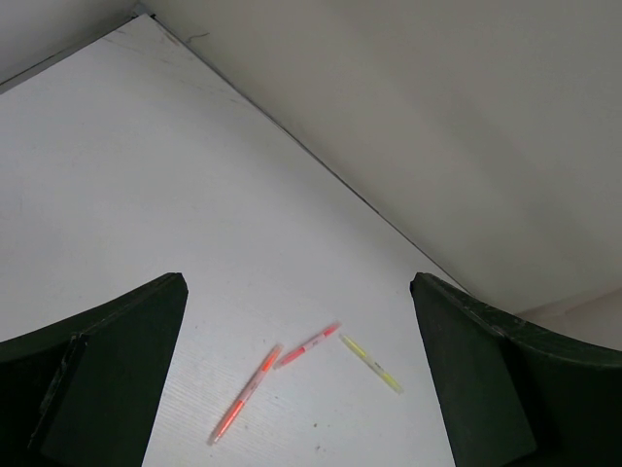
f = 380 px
**Determine whether the surface at (128, 443) or the yellow marker at (369, 363) is closer to the camera.**
The surface at (128, 443)

**Determine whether the surface at (445, 142) or the surface at (311, 412) is closer to the camera.**
The surface at (311, 412)

**Determine whether the surface at (471, 394) or the surface at (259, 383) is closer to the camera.**
The surface at (471, 394)

**Determine whether the surface at (62, 234) or the surface at (271, 198) is closer to the camera.**
The surface at (62, 234)

**Can you measure the yellow marker at (369, 363) to the surface at (471, 394)? Use cm. Roughly is fine. Write numbers in words.**
Fifty-six centimetres

